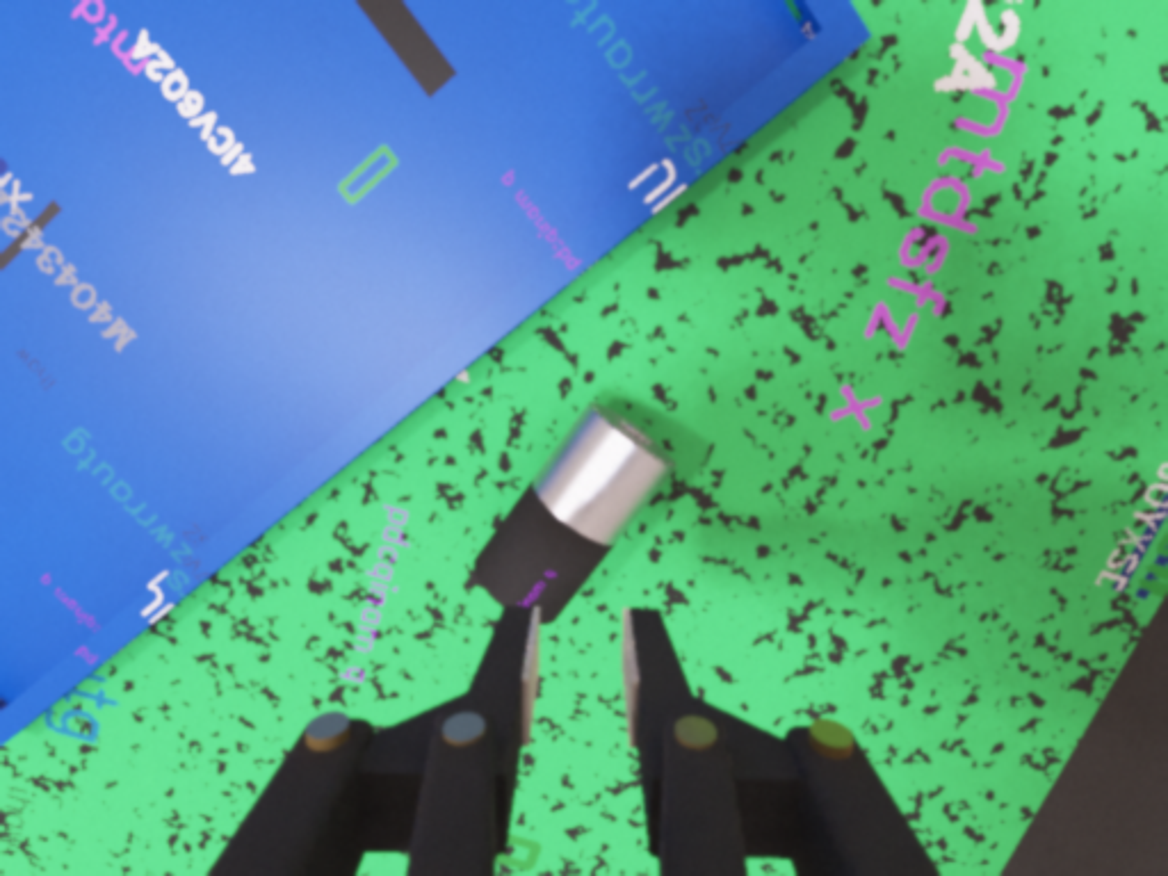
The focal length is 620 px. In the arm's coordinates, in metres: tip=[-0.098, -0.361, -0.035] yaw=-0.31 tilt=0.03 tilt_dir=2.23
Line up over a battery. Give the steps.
Battery: pixel (573, 512)
Where the gripper would land: (586, 542)
Offset right in the image ≈ -0.003 m
Offset up in the image ≈ 0.007 m
Image right, in the arm's axes = (cos(yaw), sin(yaw)) = (cos(-0.31), sin(-0.31)) = (0.952, -0.305)
Image up, in the arm's axes = (-sin(yaw), cos(yaw)) = (0.305, 0.952)
Move = offset right × image right + offset up × image up = -0.003 × (0.952, -0.305) + 0.007 × (0.305, 0.952) = (-0.001, 0.008) m
Target = tip + move = (-0.098, -0.361) + (-0.001, 0.008) = (-0.099, -0.353) m
Distance to move = √((-0.001)² + 0.008²) = 0.008 m
Lined up before the move (within 0.02 m)? 0.008 < 0.02, so yes
